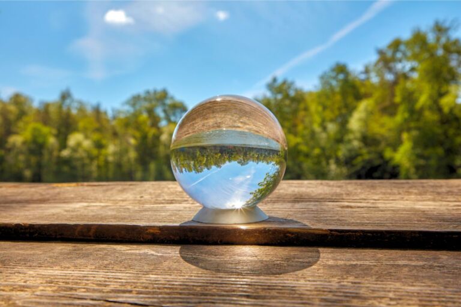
How far is the glass sphere located at (228,152) from the glass ball base located at (230,216)? Use mm. No need to be exact. Number only.
43
Quick one: depth of the glass sphere? Use mm. No need to be exact. Number only.
298
How far away does the point at (224,143) sit from the point where this was shot? Use mm. No need to be exact. Number only.
298
What's the z-distance of the glass ball base from the camera? Use mm. No need to be exact. Number only.
298
What is the distance between the point at (418,244) and the point at (251,180), measured point to point? Use mm. No need to be exact. Number only.
111
What is the Euclidean distance between the point at (224,143) and the point at (129,238)? Use mm. No need to be exact. Number only.
88
